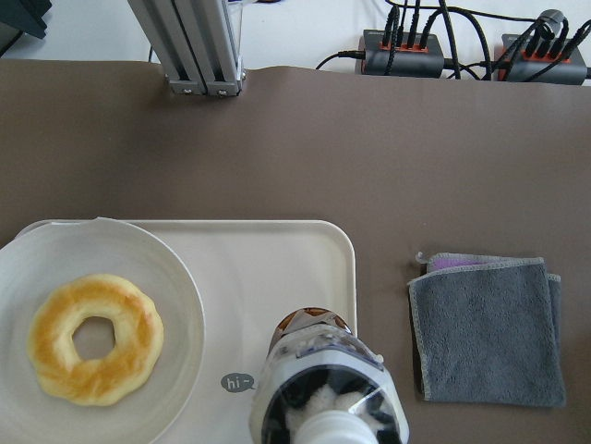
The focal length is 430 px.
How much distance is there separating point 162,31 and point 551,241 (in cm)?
38.4

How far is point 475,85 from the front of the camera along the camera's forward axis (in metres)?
0.423

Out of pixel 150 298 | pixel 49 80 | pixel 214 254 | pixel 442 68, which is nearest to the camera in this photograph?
pixel 150 298

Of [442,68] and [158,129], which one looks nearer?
[158,129]

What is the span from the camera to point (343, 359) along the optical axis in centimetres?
18.6

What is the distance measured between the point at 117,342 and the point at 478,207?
0.341m

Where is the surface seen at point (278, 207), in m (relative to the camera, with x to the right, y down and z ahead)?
(-0.017, -0.012, 0.398)

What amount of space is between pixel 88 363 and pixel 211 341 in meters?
0.098

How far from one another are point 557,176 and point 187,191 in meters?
0.352

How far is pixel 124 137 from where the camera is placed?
406 millimetres

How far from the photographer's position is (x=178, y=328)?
0.371 m

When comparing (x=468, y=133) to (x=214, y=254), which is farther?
(x=468, y=133)

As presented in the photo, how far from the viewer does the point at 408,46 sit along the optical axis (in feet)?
1.670

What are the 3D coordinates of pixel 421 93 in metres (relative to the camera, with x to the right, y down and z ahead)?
(0.123, -0.124, 0.420)

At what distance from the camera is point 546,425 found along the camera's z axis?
0.371m

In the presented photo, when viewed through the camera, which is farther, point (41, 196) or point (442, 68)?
point (442, 68)

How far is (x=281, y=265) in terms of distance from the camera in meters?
0.387

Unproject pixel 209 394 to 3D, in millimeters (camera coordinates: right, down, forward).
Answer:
(-75, 150, 368)

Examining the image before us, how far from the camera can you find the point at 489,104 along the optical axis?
0.420 metres

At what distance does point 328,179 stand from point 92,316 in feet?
0.789

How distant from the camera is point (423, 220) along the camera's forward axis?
39.9 centimetres

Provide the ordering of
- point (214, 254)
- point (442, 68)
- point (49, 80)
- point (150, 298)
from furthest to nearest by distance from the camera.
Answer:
point (442, 68), point (49, 80), point (214, 254), point (150, 298)

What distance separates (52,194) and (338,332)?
0.312 m
